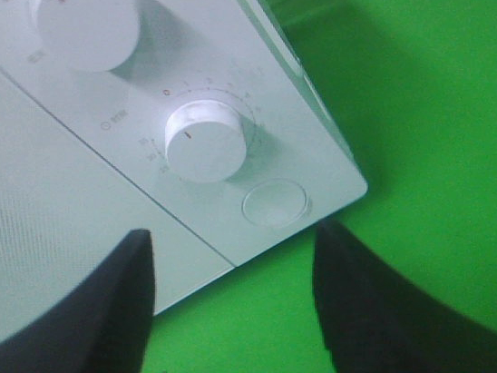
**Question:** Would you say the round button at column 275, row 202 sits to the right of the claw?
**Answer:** Yes

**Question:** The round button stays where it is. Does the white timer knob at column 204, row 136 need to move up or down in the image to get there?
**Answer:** Down

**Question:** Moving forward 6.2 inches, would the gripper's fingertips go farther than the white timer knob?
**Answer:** Yes

